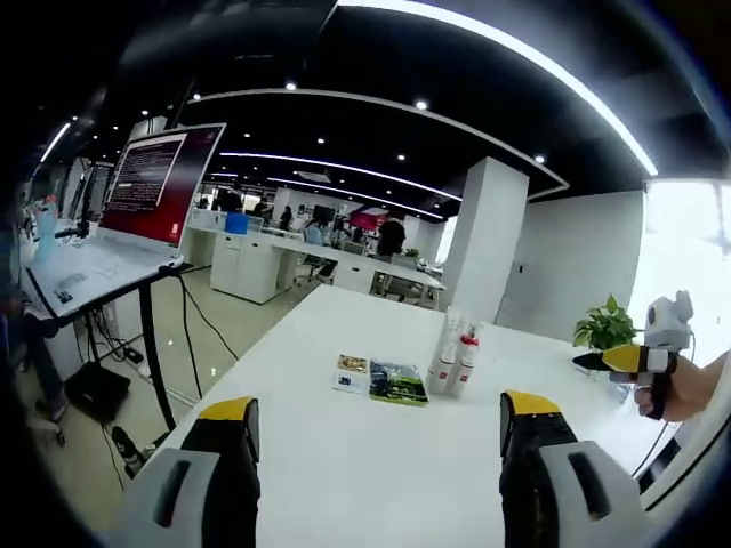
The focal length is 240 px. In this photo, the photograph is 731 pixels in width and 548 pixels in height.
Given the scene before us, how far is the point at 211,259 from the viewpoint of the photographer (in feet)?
10.095

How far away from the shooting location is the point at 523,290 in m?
3.134

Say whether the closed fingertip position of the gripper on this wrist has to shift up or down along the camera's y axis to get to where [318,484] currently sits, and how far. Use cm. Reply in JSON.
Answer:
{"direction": "down", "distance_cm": 17.6}

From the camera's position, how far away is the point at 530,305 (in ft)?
9.619

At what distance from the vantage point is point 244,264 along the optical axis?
2.400m

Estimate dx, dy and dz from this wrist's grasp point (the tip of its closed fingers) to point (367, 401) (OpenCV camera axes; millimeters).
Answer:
(-14, 151, 278)

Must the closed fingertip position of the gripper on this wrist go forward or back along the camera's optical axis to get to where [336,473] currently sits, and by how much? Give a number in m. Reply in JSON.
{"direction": "forward", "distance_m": 0.107}

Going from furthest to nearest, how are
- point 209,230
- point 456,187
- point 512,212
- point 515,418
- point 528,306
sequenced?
point 456,187 > point 528,306 > point 512,212 > point 209,230 > point 515,418

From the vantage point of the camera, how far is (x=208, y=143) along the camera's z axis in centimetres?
27.7

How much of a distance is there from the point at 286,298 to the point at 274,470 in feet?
9.758

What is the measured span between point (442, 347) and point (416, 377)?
0.102m

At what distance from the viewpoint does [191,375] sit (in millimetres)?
1088

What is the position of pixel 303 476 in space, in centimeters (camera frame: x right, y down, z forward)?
(-8.6, 22.0, 21.1)

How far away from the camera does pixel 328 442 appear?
28.2 centimetres

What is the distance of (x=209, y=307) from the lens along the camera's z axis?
2.014 metres

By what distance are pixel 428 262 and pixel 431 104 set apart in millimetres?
3305

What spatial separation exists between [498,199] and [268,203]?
441.0 cm

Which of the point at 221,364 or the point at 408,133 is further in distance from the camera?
the point at 408,133

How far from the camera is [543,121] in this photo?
163.8 cm

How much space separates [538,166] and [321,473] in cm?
349.0

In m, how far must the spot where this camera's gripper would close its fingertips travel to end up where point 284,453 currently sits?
0.224

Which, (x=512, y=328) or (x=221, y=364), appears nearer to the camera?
(x=221, y=364)

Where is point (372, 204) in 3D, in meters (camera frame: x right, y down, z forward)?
(-0.072, -1.766, 4.839)

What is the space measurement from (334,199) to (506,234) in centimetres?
351.1

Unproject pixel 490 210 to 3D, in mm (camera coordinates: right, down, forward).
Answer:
(1396, -963, 2608)

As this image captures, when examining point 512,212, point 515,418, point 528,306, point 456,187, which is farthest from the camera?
point 456,187

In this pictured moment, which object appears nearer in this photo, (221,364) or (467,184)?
(221,364)
